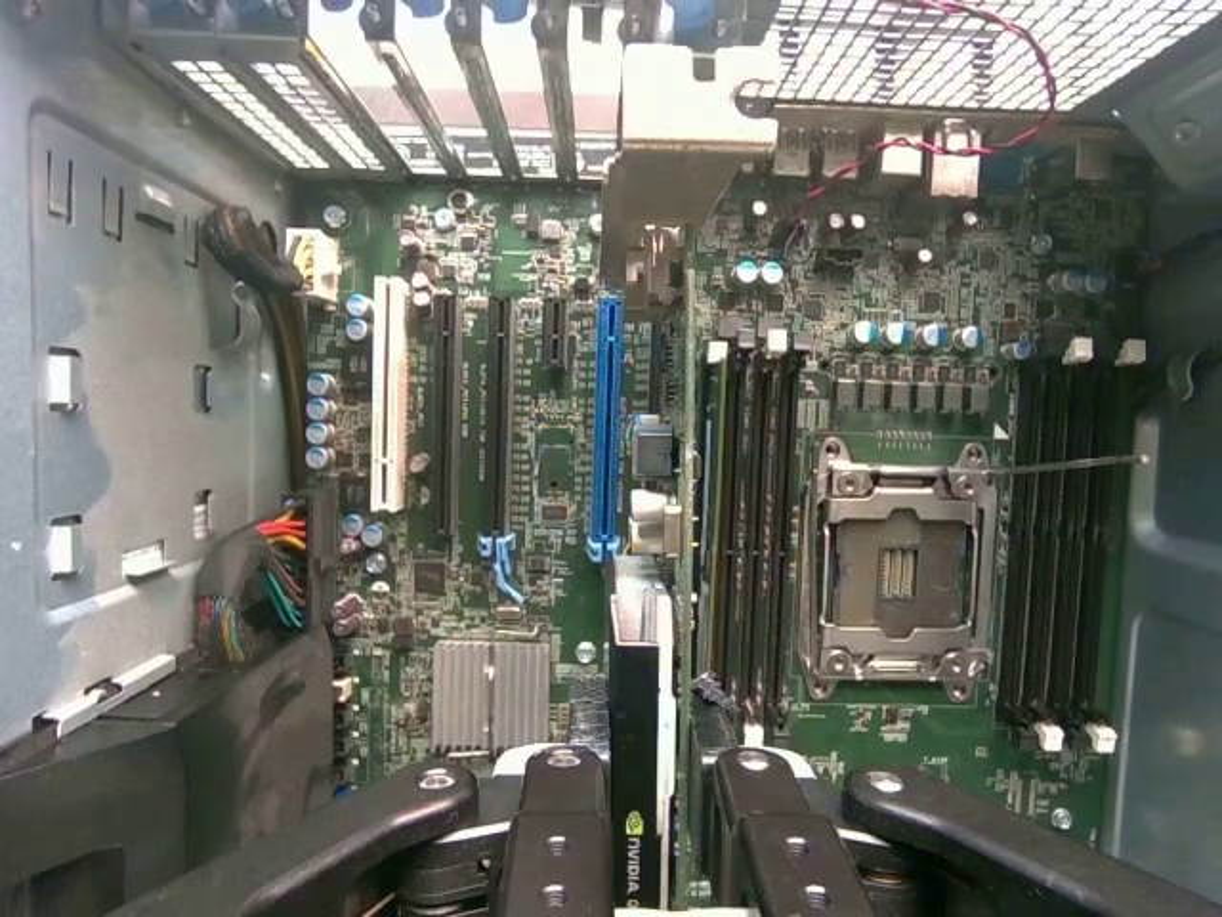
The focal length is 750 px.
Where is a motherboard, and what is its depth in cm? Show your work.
Pixel: (905, 348)
Edge pixels: (310, 441), (1123, 499)
Apparent size = √((1123 - 310)² + (499 - 441)²) = 815 px
True size ≈ 31.7 cm
Distance = focal length × true size / apparent size = 750 × 31.7 / 815 = 29.2 cm
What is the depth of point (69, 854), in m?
0.158
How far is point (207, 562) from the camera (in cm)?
22.8
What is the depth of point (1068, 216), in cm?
28.7
